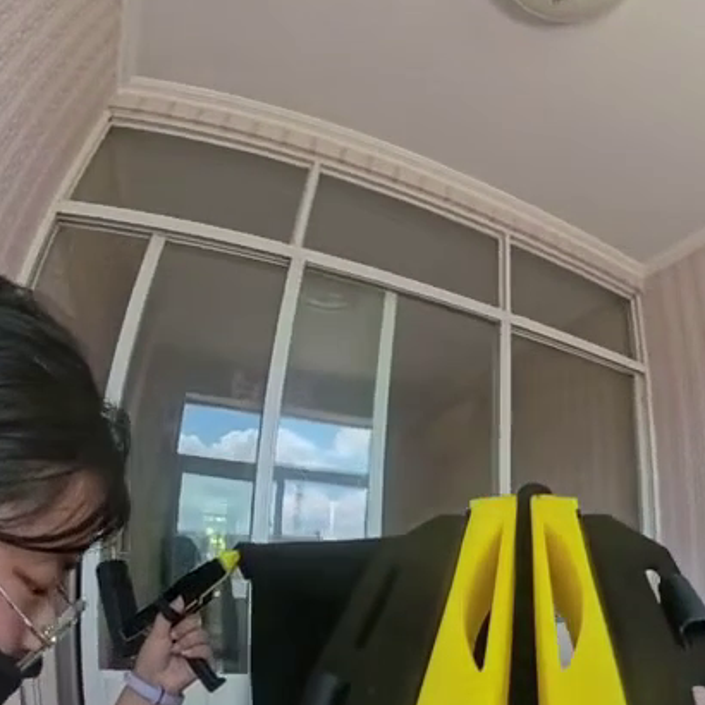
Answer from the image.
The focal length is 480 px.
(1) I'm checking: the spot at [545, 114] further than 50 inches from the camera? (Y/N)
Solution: Y
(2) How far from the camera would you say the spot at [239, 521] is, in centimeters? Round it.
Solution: 195 centimeters
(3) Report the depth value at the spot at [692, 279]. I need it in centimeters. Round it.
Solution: 263 centimeters
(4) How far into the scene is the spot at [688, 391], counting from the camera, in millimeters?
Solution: 2442 millimeters
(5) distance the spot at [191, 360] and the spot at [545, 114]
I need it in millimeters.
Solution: 2074 millimeters
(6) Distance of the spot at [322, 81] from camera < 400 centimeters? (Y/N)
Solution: Y
